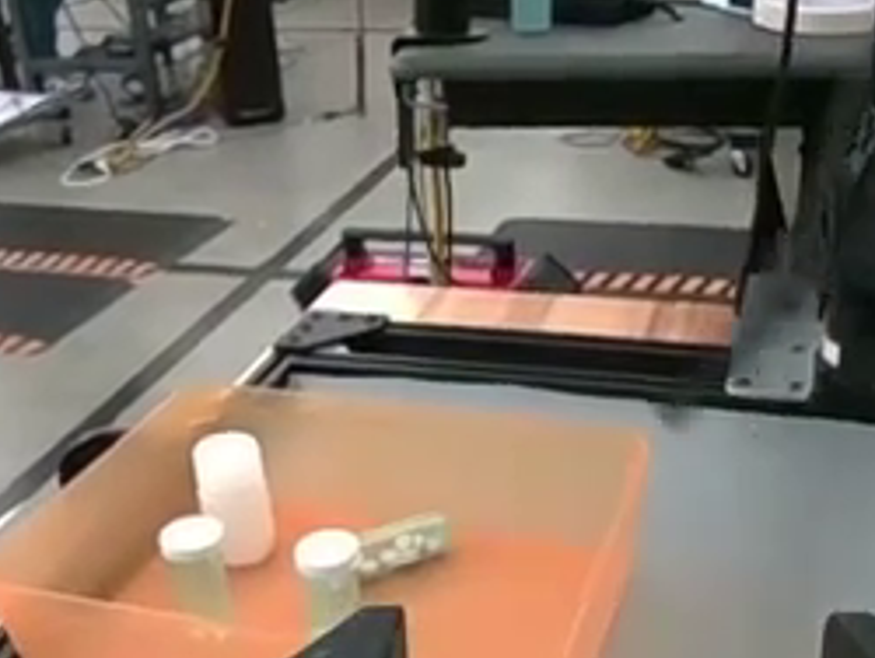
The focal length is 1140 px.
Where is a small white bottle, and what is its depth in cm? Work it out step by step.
Position in the image: (232, 463)
Edge pixels: (221, 436), (247, 563)
Apparent span = sqrt((247 - 221)**2 + (563 - 436)**2) = 130 px
Physical span ~ 6.5 cm
Depth = focal length * physical span / apparent span = 1140 * 6.5 / 130 = 57.0 cm
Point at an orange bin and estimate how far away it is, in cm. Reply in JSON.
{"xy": [533, 484], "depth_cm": 56.3}
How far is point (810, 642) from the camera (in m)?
0.50
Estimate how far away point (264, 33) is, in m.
4.31
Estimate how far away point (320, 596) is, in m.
0.48
